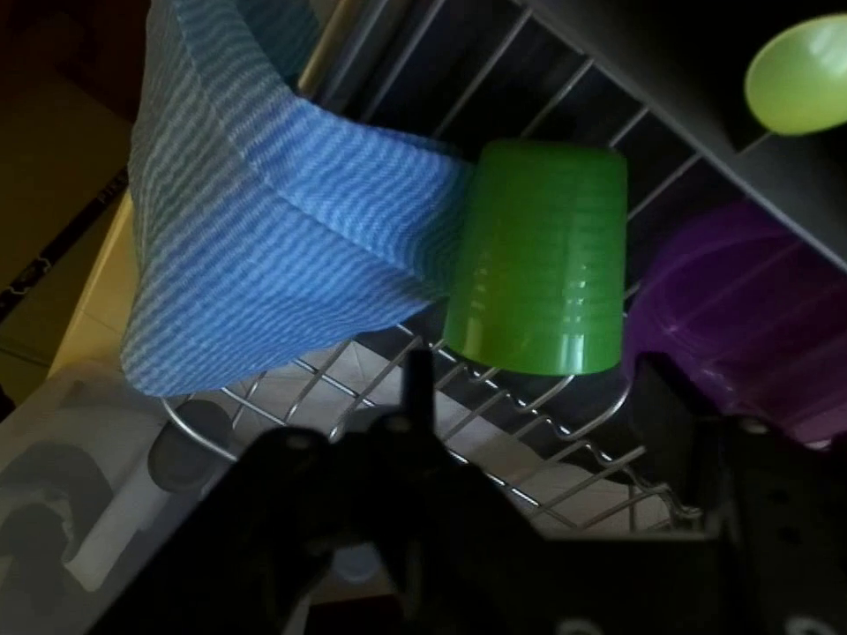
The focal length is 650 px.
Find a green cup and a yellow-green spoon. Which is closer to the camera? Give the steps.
Green cup: pixel (540, 261), depth ≈ 21.8 cm
Yellow-green spoon: pixel (835, 75), depth ≈ 14.2 cm
Depths: 14.2 < 21.8
Answer: yellow-green spoon
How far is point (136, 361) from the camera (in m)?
0.333
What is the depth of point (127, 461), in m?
0.521
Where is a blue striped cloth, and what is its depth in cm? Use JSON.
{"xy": [303, 202], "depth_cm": 23.8}
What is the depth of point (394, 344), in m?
0.395
